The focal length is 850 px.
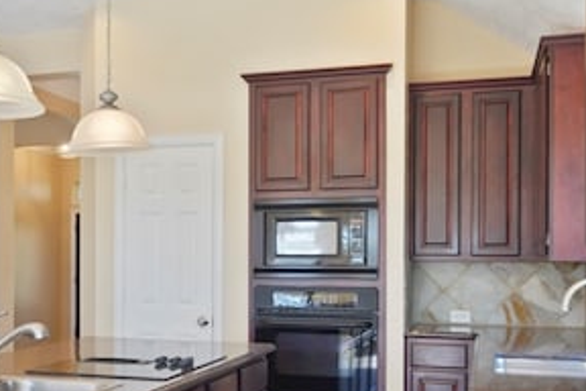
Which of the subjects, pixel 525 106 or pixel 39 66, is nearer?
pixel 525 106

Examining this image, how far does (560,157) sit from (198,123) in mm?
2335

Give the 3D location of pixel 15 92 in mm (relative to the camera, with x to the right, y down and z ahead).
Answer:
(-1026, -383, 3072)

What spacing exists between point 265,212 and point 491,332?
156cm

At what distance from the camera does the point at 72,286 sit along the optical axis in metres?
11.7

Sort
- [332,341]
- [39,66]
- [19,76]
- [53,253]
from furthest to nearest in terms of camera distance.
[53,253] → [39,66] → [332,341] → [19,76]

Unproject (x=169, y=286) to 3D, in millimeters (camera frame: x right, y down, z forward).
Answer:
(-818, 601, 5559)

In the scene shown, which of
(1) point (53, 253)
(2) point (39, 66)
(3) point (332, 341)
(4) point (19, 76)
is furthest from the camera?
(1) point (53, 253)

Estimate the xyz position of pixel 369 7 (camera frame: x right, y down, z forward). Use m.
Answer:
(0.45, -1.16, 5.47)

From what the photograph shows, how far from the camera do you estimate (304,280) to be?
206 inches

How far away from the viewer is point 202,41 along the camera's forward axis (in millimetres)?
5702

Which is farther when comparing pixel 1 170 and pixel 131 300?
pixel 1 170

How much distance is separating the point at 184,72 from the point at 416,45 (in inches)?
62.6

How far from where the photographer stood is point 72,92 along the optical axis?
26.0 feet

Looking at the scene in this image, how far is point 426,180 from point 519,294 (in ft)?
3.32

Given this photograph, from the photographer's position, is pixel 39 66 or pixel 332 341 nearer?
pixel 332 341

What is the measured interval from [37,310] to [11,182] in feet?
15.0

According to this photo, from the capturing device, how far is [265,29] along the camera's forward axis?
5.62 meters

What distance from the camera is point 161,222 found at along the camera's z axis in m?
5.61

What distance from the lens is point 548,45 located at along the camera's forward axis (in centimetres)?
444

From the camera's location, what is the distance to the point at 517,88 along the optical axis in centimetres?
547

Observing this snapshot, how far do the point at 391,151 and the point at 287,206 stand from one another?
0.70 metres

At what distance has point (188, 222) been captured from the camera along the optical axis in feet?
18.3
